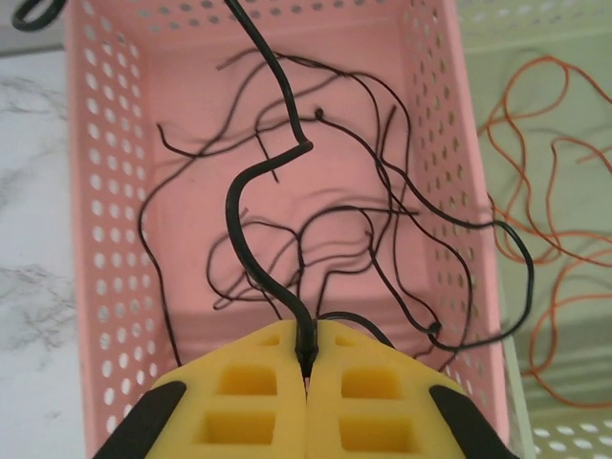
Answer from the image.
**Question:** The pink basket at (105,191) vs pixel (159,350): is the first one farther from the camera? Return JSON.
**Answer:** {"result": false}

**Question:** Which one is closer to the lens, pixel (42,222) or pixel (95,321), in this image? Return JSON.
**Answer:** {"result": "pixel (95,321)"}

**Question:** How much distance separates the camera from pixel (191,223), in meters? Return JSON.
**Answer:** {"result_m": 0.271}

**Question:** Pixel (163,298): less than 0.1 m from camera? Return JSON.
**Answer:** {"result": false}

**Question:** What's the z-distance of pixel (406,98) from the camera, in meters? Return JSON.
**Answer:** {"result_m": 0.266}

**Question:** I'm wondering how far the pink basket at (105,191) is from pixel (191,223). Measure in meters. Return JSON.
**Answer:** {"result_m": 0.065}

